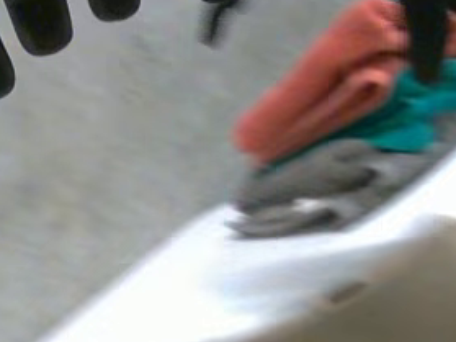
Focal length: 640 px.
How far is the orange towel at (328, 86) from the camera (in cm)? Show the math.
Real span ≈ 8.0 cm
Opposite edges: (300, 59), (360, 117)
Apparent span = √((360 − 300)² + (117 − 59)²) = 83 px
Depth = focal length × real span ÷ apparent span = 640 × 8.0 ÷ 83 = 61.7 cm
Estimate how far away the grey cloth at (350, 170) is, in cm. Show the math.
Real span ≈ 7.0 cm
Opposite edges: (338, 142), (369, 214)
Apparent span = √((369 − 338)² + (214 − 142)²) = 78 px
Depth = focal length × real span ÷ apparent span = 640 × 7.0 ÷ 78 = 57.4 cm
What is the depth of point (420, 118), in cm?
57.7
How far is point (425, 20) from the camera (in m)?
0.317
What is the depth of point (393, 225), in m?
0.521
